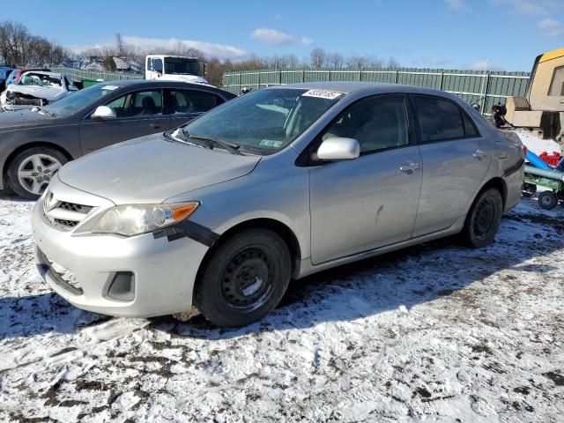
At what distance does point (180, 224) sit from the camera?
8.89 feet

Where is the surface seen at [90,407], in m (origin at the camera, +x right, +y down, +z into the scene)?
(-0.96, 0.99, 2.36)

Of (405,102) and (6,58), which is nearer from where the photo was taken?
(405,102)

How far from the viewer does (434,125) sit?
4262 mm

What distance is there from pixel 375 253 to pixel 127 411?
7.45 ft

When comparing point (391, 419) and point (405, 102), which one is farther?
point (405, 102)

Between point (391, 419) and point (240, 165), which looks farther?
point (240, 165)

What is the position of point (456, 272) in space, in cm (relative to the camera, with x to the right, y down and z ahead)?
(161, 56, 432)

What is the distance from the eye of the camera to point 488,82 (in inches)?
811

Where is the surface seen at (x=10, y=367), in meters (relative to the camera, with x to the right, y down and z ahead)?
(-1.53, 0.88, 2.65)

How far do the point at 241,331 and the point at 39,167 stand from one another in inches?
165

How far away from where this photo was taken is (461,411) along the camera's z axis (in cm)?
247

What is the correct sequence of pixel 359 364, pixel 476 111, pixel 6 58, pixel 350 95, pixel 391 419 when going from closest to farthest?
pixel 391 419 < pixel 359 364 < pixel 350 95 < pixel 476 111 < pixel 6 58

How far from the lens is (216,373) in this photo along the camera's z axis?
8.77ft

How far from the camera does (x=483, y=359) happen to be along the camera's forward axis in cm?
295

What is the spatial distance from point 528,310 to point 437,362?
124cm

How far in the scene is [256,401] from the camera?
97.0 inches

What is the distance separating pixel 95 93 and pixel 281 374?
5365 millimetres

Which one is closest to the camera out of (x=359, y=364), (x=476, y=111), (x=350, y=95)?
(x=359, y=364)

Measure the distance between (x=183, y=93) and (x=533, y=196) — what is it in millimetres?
5714

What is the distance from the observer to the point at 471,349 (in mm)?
3059

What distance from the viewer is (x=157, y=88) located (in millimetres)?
6828

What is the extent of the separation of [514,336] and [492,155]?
2.06 meters
